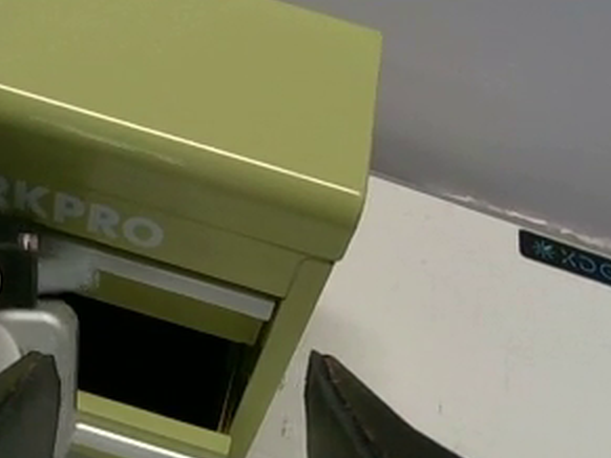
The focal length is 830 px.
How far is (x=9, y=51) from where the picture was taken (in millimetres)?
335

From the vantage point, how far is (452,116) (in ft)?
2.264

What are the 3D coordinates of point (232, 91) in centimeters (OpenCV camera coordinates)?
(-3.2, -5.9, 35.7)

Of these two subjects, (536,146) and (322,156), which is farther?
(536,146)

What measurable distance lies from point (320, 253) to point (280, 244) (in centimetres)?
1.7

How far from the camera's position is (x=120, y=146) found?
12.74 inches

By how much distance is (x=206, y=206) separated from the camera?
33.6 centimetres

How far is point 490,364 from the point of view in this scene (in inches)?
22.90

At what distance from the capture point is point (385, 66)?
670mm

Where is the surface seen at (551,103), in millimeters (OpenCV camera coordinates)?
(188, -96, 669)

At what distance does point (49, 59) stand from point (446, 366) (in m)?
0.347

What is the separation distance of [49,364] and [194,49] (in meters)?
0.254

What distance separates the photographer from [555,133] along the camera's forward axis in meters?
0.685

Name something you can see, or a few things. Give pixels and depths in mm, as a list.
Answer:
- chest (68, 19): 361 mm

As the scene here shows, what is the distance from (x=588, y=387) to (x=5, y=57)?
1.484ft

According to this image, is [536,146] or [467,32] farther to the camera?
[536,146]

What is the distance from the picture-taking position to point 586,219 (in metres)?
0.735

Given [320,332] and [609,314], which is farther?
[609,314]
